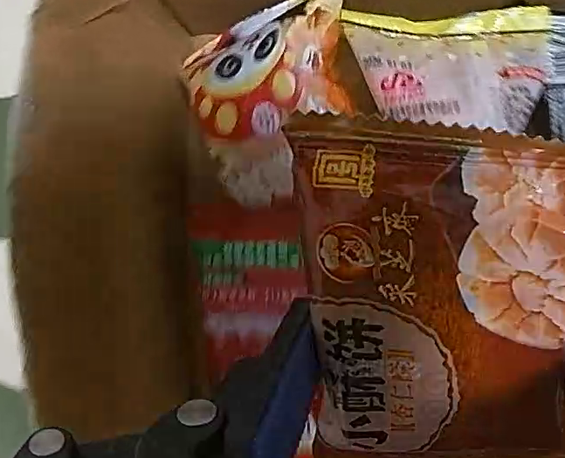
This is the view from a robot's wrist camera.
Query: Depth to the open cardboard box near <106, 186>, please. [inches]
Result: 7.1 in or so.
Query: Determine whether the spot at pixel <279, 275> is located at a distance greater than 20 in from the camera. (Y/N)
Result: N
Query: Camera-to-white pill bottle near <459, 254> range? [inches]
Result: This photo doesn't show any white pill bottle.
